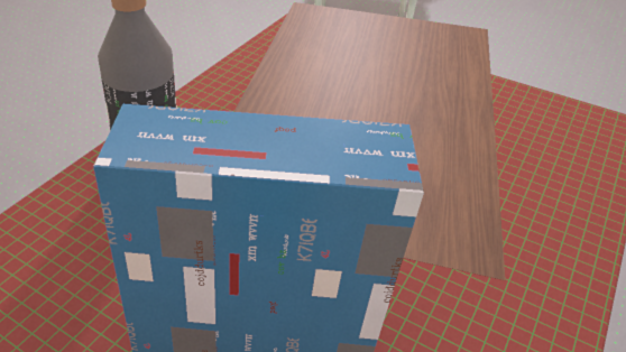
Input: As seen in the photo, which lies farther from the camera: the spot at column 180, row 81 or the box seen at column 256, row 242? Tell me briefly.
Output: The spot at column 180, row 81, I'd say.
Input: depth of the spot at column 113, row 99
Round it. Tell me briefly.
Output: It's about 50 cm away.
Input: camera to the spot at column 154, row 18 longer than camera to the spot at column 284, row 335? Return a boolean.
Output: true
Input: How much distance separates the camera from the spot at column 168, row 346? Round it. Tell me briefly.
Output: About 39 cm from the camera.
